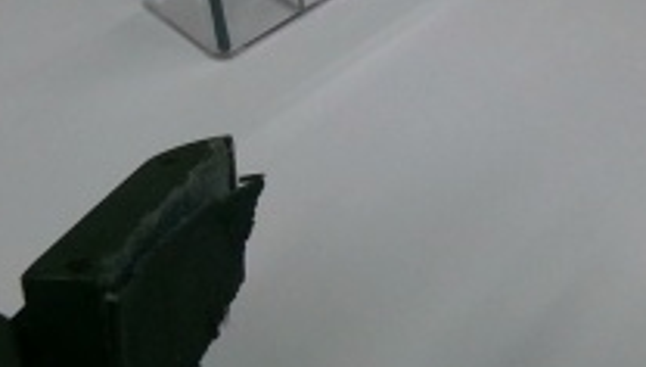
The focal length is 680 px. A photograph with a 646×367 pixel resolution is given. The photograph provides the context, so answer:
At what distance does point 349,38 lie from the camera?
0.282 m

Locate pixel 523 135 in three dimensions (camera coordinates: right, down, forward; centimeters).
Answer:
(7.5, -1.8, 24.3)

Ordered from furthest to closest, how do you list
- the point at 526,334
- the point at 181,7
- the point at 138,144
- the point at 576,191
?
the point at 181,7, the point at 138,144, the point at 576,191, the point at 526,334

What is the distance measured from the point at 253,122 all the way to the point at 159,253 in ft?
0.594

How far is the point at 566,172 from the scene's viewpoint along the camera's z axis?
23.1cm

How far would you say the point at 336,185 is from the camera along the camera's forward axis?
236 millimetres

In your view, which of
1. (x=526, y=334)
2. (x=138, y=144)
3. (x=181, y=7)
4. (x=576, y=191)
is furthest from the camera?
(x=181, y=7)

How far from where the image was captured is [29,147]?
25.6cm

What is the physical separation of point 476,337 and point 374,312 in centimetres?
3.1

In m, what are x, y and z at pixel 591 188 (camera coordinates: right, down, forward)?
(0.094, 0.002, 0.226)

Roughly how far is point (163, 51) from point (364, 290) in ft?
0.451

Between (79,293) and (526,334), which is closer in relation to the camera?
(79,293)

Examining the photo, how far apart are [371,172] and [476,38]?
0.085 metres

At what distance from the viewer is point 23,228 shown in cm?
23.4

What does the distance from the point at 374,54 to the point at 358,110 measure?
0.032 meters

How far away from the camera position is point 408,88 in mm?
262

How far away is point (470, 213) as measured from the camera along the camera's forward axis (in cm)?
22.4

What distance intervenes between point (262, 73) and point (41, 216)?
0.302ft

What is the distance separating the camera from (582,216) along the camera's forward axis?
0.721 feet

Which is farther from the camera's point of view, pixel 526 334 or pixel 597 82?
pixel 597 82

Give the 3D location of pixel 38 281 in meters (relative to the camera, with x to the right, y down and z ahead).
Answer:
(-0.027, 0.009, 0.071)

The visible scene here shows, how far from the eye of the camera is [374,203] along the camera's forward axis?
23.0 centimetres
